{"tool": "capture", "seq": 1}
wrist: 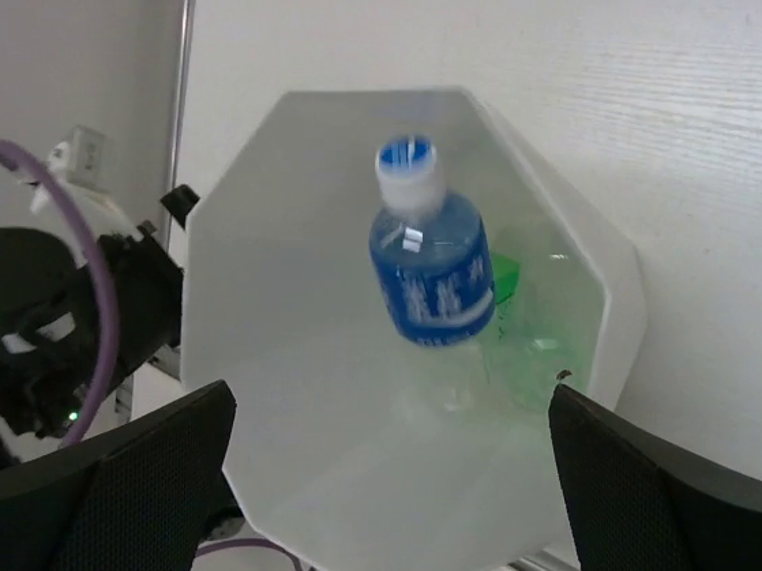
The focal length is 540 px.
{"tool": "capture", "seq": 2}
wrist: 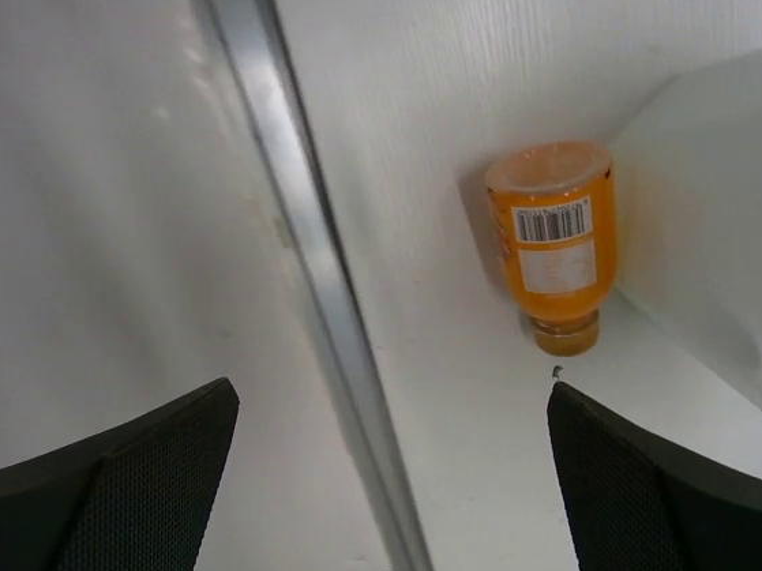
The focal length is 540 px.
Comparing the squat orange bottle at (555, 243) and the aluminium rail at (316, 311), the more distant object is the aluminium rail.
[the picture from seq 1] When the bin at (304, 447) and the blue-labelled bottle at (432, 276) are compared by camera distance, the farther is the bin.
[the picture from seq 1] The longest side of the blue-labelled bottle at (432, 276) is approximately 0.112 m.
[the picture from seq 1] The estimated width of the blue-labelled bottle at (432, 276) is 0.059 m.
